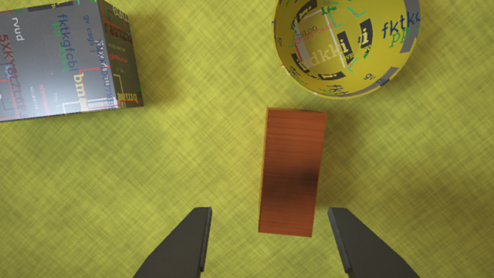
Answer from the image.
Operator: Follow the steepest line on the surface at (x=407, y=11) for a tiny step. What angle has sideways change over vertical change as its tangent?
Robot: 15 degrees
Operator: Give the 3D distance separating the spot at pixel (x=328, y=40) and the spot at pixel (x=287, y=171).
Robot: 10 cm
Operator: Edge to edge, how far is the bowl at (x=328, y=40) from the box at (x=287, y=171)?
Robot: 1 cm
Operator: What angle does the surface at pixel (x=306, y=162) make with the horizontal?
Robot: 0 degrees
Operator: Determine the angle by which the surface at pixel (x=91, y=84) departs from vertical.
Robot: 90 degrees
